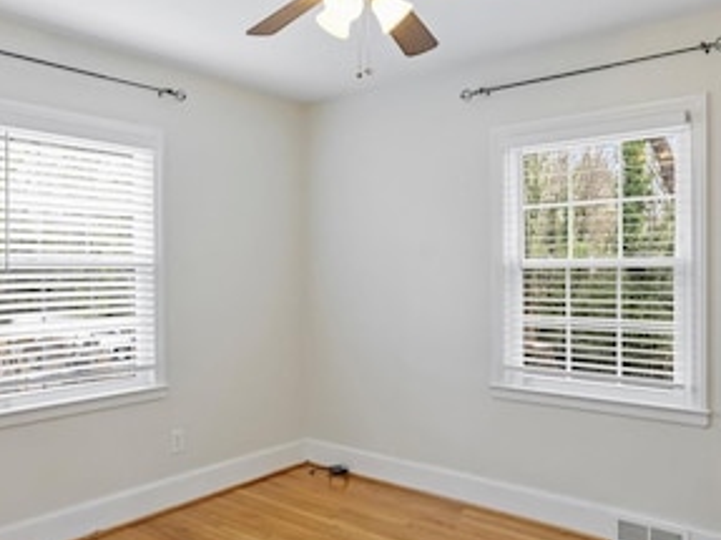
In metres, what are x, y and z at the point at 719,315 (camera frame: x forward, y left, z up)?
(3.06, -1.66, -0.21)

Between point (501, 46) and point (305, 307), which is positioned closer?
point (501, 46)

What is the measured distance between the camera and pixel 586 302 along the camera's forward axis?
346cm

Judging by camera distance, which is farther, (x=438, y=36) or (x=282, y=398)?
(x=282, y=398)

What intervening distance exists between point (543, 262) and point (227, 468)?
233 cm

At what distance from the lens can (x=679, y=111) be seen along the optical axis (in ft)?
10.3

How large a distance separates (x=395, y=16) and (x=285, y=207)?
2.42 m

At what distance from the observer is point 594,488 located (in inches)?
134

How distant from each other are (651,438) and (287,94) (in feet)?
9.98

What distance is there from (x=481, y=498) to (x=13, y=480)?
8.24 ft

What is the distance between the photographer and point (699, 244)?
3.09 m

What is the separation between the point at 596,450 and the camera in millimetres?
3400

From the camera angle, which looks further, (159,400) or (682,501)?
(159,400)

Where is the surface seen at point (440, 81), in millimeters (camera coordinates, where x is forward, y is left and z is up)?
(3965, -484, 1153)

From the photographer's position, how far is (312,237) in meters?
4.64

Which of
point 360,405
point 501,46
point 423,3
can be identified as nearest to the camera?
point 423,3

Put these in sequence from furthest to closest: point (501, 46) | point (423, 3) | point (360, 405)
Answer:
point (360, 405), point (501, 46), point (423, 3)

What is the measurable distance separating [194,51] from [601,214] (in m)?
2.35

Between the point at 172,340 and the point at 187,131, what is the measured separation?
127cm

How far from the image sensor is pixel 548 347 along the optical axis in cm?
359

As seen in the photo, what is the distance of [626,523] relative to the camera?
10.7 ft

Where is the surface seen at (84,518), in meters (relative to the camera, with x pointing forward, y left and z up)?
(3.31, 1.45, -1.30)

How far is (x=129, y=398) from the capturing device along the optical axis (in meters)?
3.57
